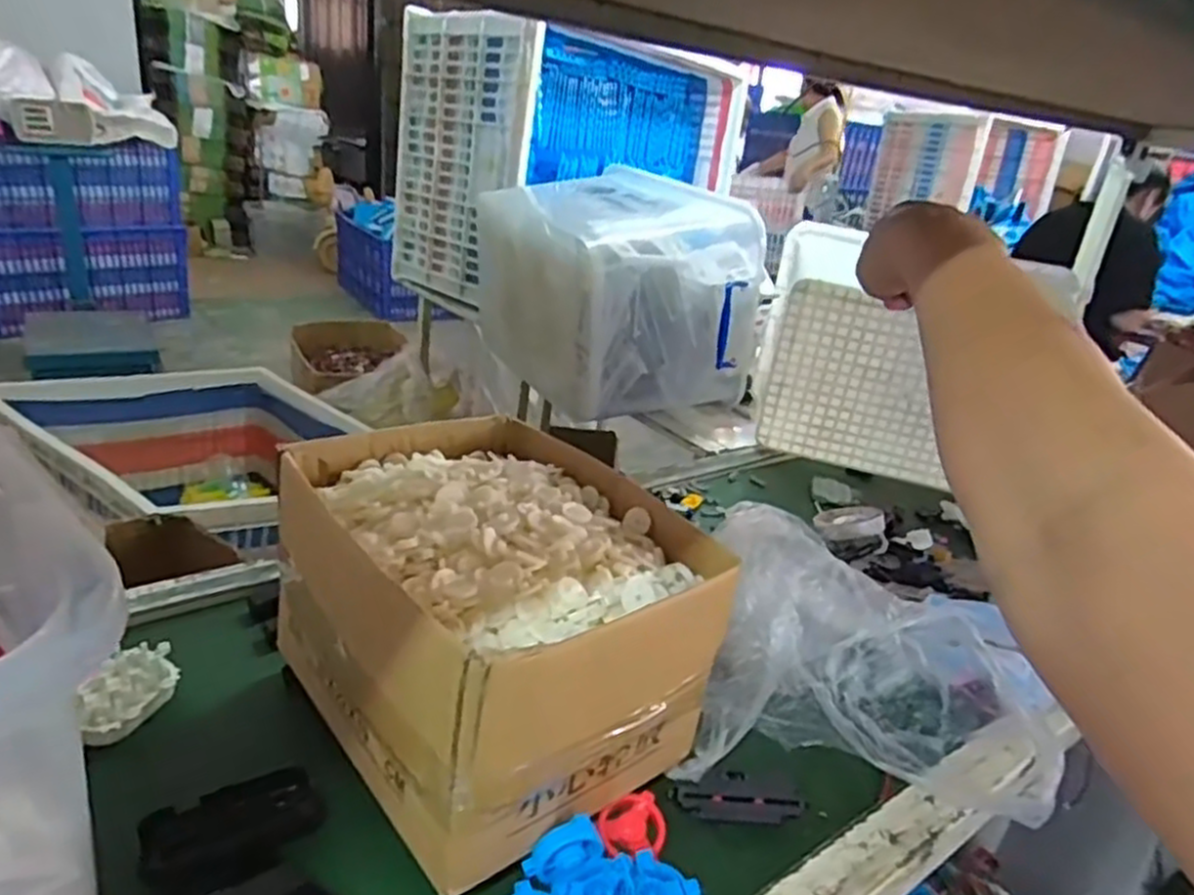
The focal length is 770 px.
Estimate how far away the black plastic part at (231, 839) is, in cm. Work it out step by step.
Opposite edges: (138, 869), (324, 804)
Actual size ~ 13.3 cm
Size in pixels = sqrt((324 - 138)**2 + (869 - 804)**2) = 197 px
Depth = focal length * actual size / size in pixels = 770 * 13.3 / 197 = 52.0 cm
